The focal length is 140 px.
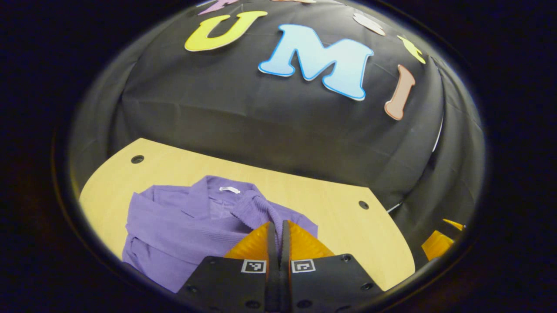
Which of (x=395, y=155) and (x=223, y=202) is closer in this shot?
(x=223, y=202)

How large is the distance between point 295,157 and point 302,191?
148 millimetres

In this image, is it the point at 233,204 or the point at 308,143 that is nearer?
the point at 233,204

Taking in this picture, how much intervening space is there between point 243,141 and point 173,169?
10.77 inches

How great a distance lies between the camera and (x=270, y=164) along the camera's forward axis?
0.537 meters

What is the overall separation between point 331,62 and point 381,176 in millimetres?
637

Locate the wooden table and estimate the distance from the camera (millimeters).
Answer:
(339,204), 443 millimeters

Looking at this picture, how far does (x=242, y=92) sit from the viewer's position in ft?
1.331

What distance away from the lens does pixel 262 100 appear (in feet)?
1.372

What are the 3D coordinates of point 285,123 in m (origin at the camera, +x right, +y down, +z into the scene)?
(0.024, -0.139, 0.455)

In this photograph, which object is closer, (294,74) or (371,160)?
(294,74)

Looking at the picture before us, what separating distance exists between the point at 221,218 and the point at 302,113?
0.421 meters

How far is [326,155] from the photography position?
0.523 metres

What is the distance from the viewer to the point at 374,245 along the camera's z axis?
270mm

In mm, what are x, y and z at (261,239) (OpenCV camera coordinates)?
(-14, 73, 95)

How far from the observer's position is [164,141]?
0.487 metres

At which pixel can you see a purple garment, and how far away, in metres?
(182, 226), 0.202 metres

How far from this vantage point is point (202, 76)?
37.2 centimetres

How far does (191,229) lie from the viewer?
0.663 ft
